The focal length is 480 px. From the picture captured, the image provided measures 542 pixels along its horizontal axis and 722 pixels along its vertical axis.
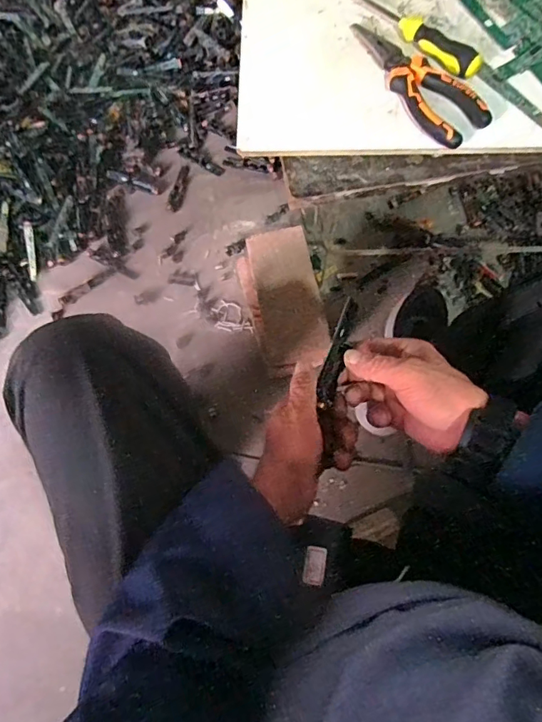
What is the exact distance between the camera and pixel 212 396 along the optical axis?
82.1 cm

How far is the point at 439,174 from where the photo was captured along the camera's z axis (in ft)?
1.429

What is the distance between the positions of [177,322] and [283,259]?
0.731 feet

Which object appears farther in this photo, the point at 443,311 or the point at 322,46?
the point at 443,311

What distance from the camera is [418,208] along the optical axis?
0.876 meters

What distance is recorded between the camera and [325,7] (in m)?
0.465

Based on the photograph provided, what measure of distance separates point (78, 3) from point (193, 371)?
2.571 ft

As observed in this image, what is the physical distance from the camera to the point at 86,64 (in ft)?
2.965

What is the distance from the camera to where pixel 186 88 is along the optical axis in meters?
0.924

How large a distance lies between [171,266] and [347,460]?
60.1 cm

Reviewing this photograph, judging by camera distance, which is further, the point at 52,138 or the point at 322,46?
the point at 52,138

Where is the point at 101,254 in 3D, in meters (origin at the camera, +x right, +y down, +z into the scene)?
(-0.314, -0.196, 0.888)

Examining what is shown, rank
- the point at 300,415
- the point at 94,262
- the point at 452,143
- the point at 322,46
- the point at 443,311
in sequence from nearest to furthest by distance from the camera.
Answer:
the point at 300,415, the point at 452,143, the point at 322,46, the point at 443,311, the point at 94,262

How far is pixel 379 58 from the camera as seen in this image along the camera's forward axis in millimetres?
443

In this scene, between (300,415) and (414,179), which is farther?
(414,179)

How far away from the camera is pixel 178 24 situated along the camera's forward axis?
0.940 metres

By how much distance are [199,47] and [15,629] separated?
108.8 centimetres

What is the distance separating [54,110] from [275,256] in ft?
1.619

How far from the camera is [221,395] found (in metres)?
0.824

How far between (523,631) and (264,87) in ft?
1.561

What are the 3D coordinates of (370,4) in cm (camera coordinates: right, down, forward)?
(9.5, -34.0, 45.8)

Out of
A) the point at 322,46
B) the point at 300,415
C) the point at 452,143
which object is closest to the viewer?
the point at 300,415

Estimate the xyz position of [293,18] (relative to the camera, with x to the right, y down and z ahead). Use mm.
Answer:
(21, -331, 464)
